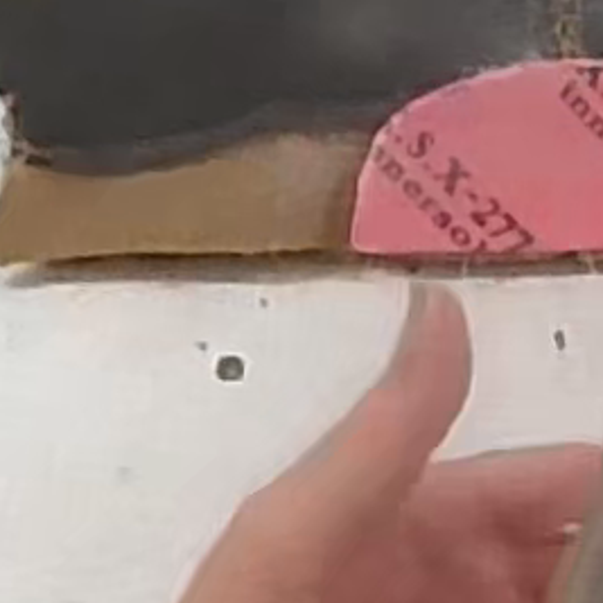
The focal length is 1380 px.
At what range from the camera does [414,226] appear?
429mm

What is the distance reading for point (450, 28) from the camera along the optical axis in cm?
42.1

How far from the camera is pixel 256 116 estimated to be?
1.403 ft

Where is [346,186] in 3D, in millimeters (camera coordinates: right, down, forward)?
(14, -36, 430)

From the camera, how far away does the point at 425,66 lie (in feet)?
1.383

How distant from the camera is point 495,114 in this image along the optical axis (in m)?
0.424

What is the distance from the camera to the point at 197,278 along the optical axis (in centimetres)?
44.0

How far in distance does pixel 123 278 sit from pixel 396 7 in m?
0.121

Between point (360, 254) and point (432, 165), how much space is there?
37mm

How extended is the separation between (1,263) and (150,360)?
5.7cm

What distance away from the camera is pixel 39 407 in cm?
42.3

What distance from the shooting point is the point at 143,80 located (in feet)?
1.394

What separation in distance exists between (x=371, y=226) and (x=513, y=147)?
0.168ft

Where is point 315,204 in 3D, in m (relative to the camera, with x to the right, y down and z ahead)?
(0.004, -0.030, 0.431)

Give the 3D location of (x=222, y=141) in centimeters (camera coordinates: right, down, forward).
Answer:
(-2.4, -5.0, 42.9)

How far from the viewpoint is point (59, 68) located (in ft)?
1.392

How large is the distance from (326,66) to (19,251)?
11.1 cm
